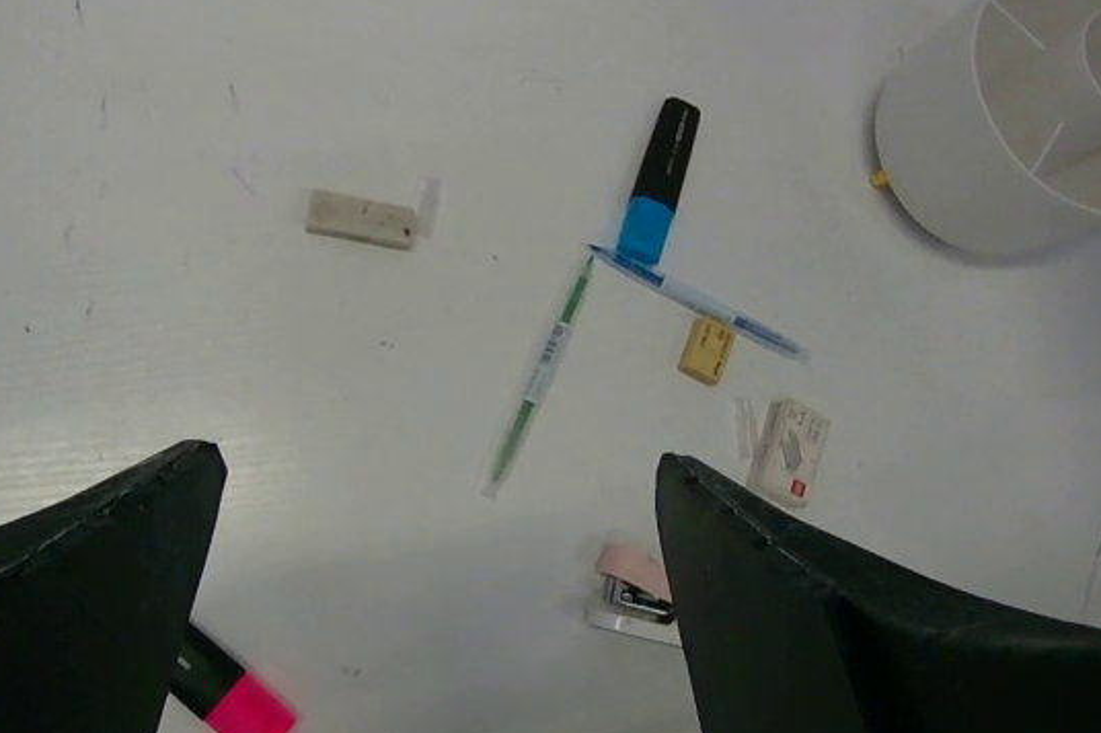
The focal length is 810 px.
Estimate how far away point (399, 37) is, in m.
0.447
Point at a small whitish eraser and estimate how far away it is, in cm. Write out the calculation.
Location: (364, 218)
Opposite edges: (309, 210), (420, 231)
Size in pixels = √((420 - 309)² + (231 - 210)²) = 113 px
True size ≈ 5.9 cm
Distance from the camera = focal length × true size / size in pixels = 810 × 5.9 / 113 = 42.3 cm
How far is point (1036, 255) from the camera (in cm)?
52.9
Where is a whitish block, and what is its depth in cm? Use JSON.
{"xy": [795, 450], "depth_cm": 44.3}
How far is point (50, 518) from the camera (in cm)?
10.4
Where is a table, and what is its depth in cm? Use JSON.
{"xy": [118, 81], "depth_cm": 40.5}
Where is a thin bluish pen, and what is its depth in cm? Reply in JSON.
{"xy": [703, 296], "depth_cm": 46.0}
